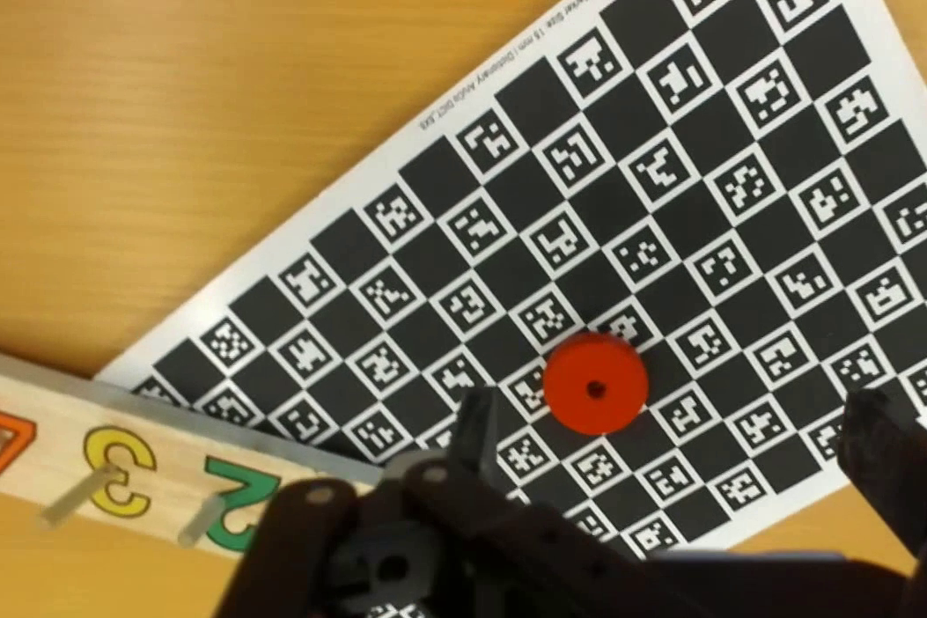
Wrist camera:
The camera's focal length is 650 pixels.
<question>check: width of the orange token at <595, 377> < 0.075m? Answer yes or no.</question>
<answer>yes</answer>
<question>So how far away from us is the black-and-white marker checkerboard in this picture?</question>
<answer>about 0.211m</answer>
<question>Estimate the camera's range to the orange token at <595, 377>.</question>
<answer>about 0.223m</answer>
